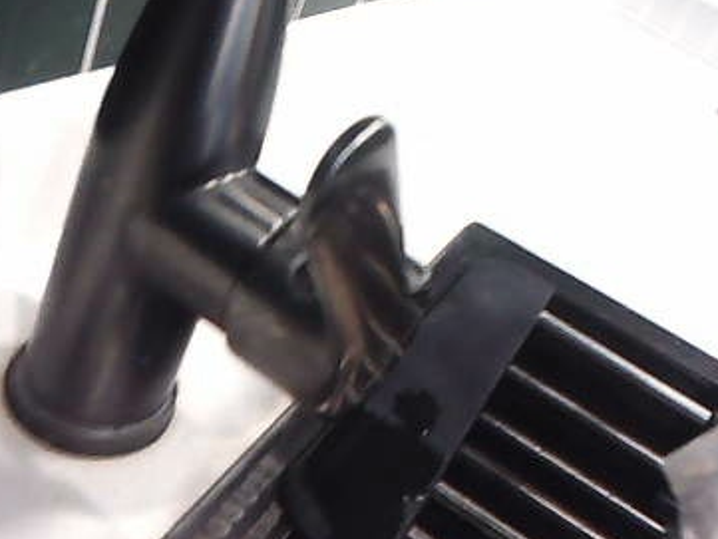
i need the depth for the ribbed rack at (607,518)
about 16.4 inches
How far is the surface at (476,450) to the ribbed rack at (607,518)?
about 2.6 inches
Range to the surface at (530,514)?
about 15.9 inches
Estimate how far the surface at (82,416) lies from the surface at (353,58) in the physical scene.
about 12.2 inches
Would the surface at (353,58) be farther from the viewpoint than the surface at (245,486)? Write 1 for yes and 0 for no.
1
